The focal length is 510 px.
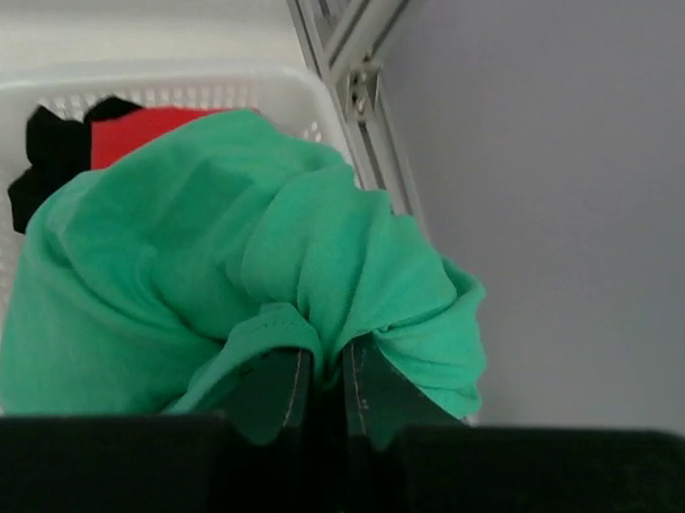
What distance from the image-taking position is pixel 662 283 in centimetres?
33.8

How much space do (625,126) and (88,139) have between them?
36.2cm

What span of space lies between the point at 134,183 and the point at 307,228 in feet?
0.204

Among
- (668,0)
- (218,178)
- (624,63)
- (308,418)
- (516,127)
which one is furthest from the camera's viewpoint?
(516,127)

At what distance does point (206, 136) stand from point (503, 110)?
34.6 centimetres

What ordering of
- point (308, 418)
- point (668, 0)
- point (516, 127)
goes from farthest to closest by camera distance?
point (516, 127) → point (668, 0) → point (308, 418)

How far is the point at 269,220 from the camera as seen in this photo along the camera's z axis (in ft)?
0.413

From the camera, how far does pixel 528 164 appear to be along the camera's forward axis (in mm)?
422

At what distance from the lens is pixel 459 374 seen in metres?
0.130

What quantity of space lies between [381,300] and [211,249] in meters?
0.055

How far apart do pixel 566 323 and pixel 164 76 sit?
1.211 feet

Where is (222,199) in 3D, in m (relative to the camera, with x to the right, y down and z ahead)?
(-0.034, -0.016, 0.143)

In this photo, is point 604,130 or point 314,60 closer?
point 604,130

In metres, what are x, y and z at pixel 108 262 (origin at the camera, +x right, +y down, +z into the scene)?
(-0.068, 0.002, 0.147)

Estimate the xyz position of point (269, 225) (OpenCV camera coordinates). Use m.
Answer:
(-0.018, -0.007, 0.125)

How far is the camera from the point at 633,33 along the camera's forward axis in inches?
12.85

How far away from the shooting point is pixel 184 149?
0.486ft

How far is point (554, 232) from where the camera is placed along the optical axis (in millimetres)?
411

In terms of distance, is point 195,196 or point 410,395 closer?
point 410,395

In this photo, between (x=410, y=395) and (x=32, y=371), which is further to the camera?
(x=32, y=371)

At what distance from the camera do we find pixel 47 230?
6.25 inches

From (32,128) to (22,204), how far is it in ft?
0.178

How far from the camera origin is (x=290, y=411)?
0.078 metres
